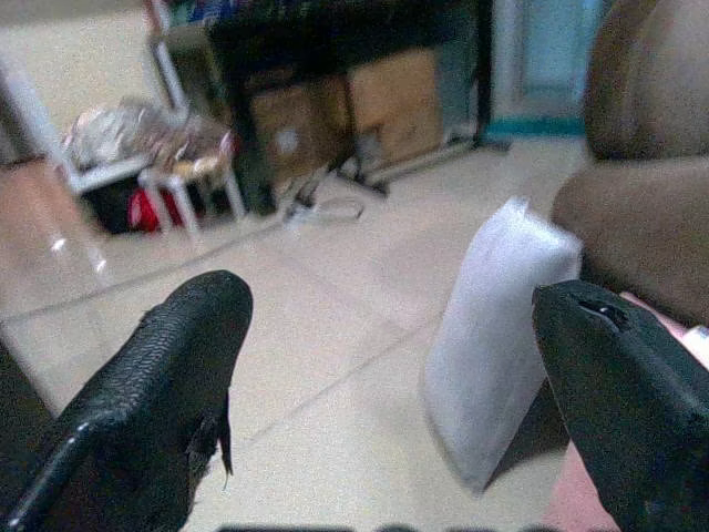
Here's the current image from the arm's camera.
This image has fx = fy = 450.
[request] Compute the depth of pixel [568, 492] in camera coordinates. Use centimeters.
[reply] Looks like 50.7 cm.
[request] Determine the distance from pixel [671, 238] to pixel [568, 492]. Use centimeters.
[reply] roughly 31.1 cm
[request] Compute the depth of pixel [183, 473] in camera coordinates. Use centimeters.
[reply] Roughly 7.0 cm.
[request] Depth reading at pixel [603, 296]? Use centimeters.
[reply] Pixel [603, 296] sits about 8.2 cm away.
